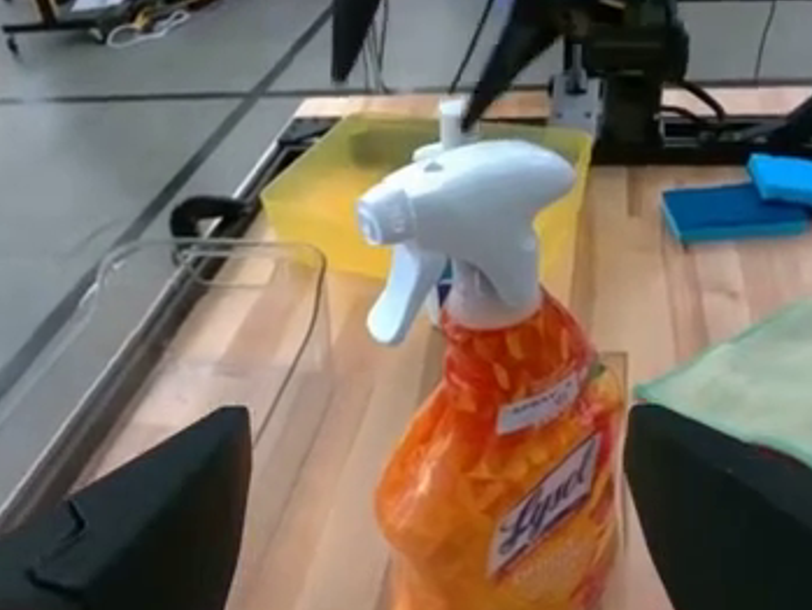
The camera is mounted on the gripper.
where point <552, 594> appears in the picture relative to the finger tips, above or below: Below
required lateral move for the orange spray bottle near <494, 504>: Right
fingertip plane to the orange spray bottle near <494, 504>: 16.4 centimetres
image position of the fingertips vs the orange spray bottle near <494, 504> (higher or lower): Higher
